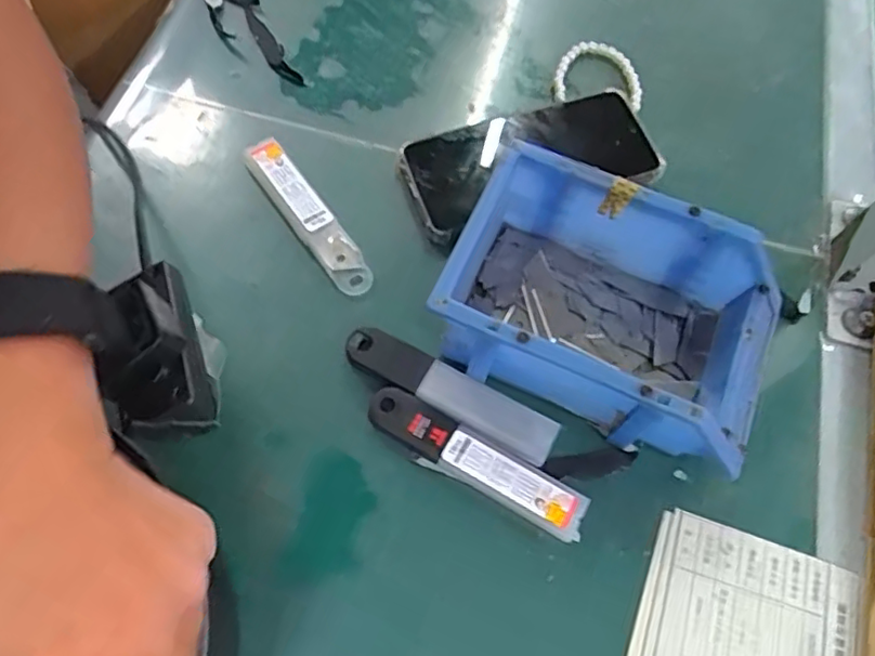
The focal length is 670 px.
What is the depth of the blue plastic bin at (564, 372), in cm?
37.0
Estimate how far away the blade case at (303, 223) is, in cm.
42.5
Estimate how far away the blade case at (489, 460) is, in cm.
36.4
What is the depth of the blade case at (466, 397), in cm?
38.0
